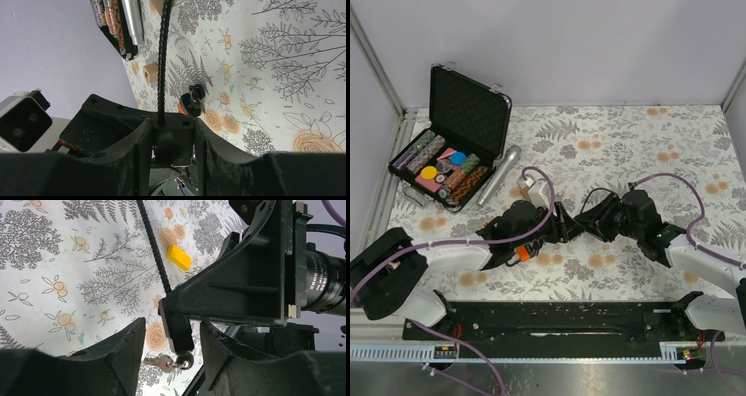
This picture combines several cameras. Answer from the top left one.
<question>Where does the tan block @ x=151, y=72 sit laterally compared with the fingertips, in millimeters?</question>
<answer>left: 50mm</answer>
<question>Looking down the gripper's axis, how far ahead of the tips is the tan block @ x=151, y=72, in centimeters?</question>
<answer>20.9cm</answer>
